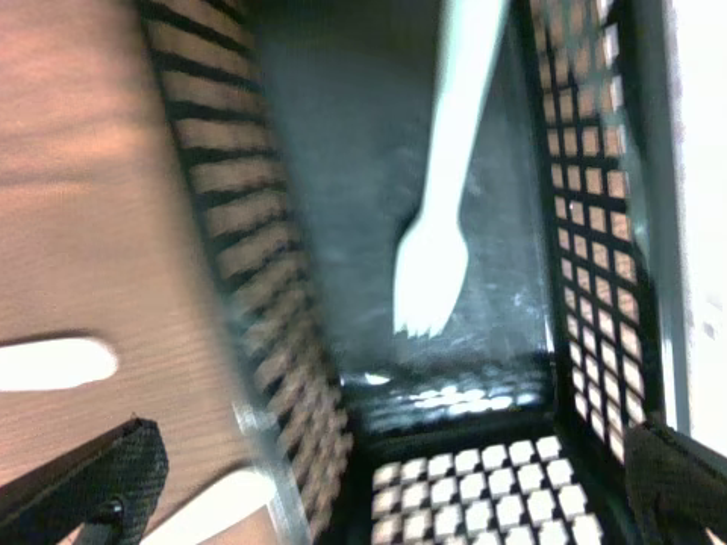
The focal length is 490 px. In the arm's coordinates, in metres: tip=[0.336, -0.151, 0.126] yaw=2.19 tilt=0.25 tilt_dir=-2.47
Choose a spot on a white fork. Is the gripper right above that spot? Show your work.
White fork: pixel (432, 252)
Spot straight below the gripper: (388, 286)
Offset right in the image ≈ 0.020 m
Offset up in the image ≈ 0.015 m
Image right, in the arm's axes = (cos(yaw), sin(yaw)) = (cos(2.19), sin(2.19)) = (-0.580, 0.814)
Image up, in the arm's axes = (-sin(yaw), cos(yaw)) = (-0.814, -0.580)
Move = offset right × image right + offset up × image up = 0.020 × (-0.580, 0.814) + 0.015 × (-0.814, -0.580) = (-0.024, 0.008) m
Target = tip + move = (0.336, -0.151) + (-0.024, 0.008) = (0.312, -0.143) m
Length of the move = √((-0.024)² + 0.008²) = 0.025 m
Lined up (within 0.02 m)? 0.025 ≥ 0.02, so no
